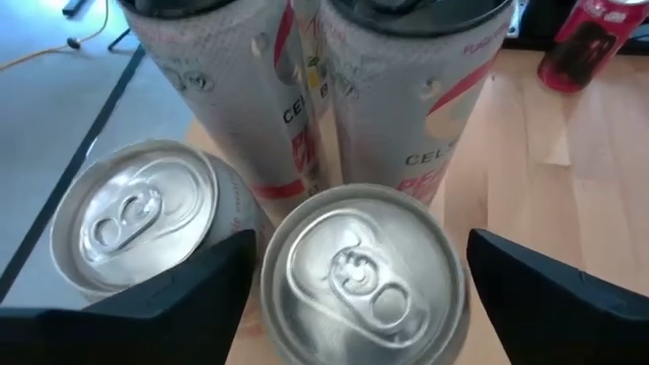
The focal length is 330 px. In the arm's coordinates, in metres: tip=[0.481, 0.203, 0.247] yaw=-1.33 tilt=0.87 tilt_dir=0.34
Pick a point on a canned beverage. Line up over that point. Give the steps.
Canned beverage: at (221, 44)
Going straight down, the gripper lands at: (357, 243)
Error right in the image ≈ -0.038 m
Error up in the image ≈ 0.051 m
Image right, in the arm's axes = (cos(yaw), sin(yaw)) = (cos(-1.33), sin(-1.33)) = (0.238, -0.971)
Image up, in the arm's axes = (-sin(yaw), cos(yaw)) = (0.971, 0.238)
Move = error right · image right + error up · image up = -0.038 · (0.238, -0.971) + 0.051 · (0.971, 0.238) = (0.040, 0.049) m
Goal = tip + move = (0.481, 0.203) + (0.040, 0.049) = (0.521, 0.252) m
Length of the move = √(0.040² + 0.049²) = 0.063 m
Lined up before the move (within 0.02 m)? 0.063 ≥ 0.02, so no
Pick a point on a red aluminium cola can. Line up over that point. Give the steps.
Red aluminium cola can: at (602, 21)
Going straight down, the gripper lands at: (357, 243)
Error right in the image ≈ 0.264 m
Error up in the image ≈ 0.277 m
Image right, in the arm's axes = (cos(yaw), sin(yaw)) = (cos(-1.33), sin(-1.33)) = (0.238, -0.971)
Image up, in the arm's axes = (-sin(yaw), cos(yaw)) = (0.971, 0.238)
Move = error right · image right + error up · image up = 0.264 · (0.238, -0.971) + 0.277 · (0.971, 0.238) = (0.332, -0.190) m
Goal = tip + move = (0.481, 0.203) + (0.332, -0.190) = (0.813, 0.013) m
Length of the move = √(0.332² + (-0.190)²) = 0.383 m
Lined up before the move (within 0.02 m)? 0.383 ≥ 0.02, so no
